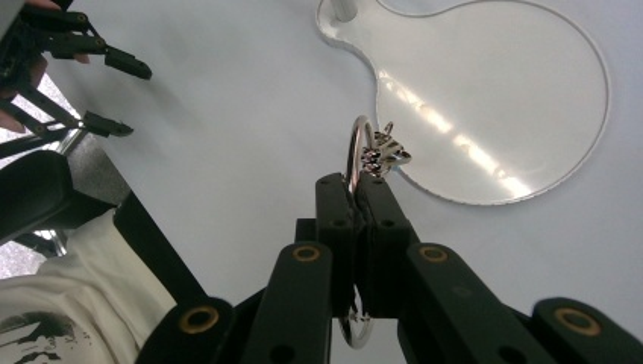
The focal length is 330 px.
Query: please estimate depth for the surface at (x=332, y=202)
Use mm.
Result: 94 mm.
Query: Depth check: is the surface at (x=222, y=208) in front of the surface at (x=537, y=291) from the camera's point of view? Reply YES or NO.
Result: NO.
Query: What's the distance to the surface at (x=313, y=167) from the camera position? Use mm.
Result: 312 mm.
